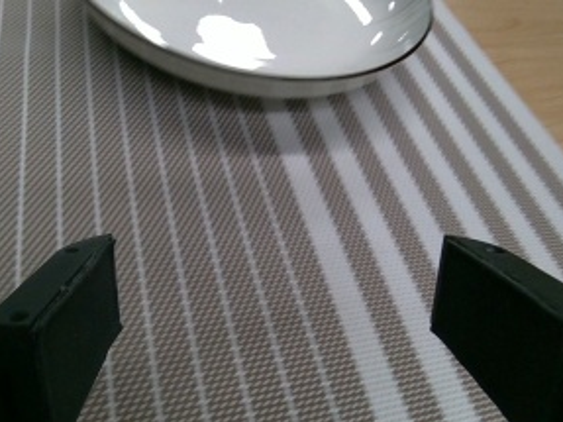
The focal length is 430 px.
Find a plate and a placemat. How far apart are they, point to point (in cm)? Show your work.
Plate: pixel (261, 48), depth ~ 21.8 cm
Placemat: pixel (277, 207), depth ~ 16.6 cm
Gap across the image ~ 8.5 cm
Depth gap = 21.8 - 16.6 = 5.2 cm
Straight-line distance = sqrt(gap across the image**2 + depth gap**2) = sqrt(8.5**2 + 5.2**2) = 10.0 cm
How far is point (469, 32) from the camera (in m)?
0.266
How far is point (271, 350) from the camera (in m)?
0.135
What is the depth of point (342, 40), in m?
0.233
